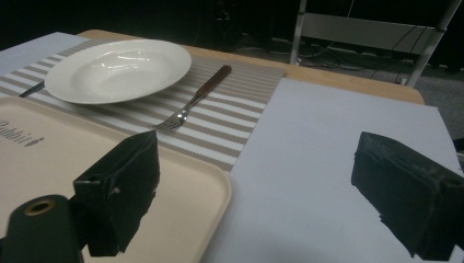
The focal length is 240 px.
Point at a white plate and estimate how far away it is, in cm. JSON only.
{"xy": [118, 71], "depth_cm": 41.3}
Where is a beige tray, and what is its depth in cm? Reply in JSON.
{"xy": [41, 167], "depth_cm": 25.8}
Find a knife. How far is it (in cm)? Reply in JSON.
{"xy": [33, 90], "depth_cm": 37.7}
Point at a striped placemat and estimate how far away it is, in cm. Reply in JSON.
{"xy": [211, 137], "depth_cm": 29.7}
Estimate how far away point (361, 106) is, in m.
0.35
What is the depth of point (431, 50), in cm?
131.9
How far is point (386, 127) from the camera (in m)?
0.31
